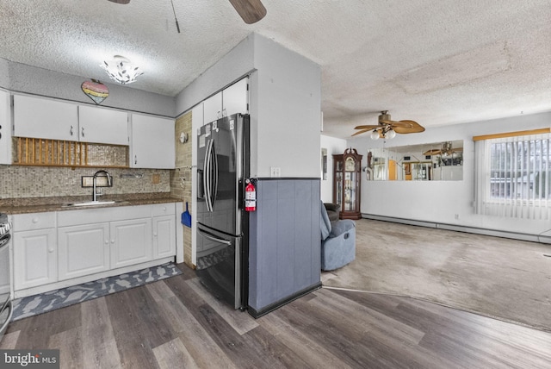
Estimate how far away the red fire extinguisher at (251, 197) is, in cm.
208.0
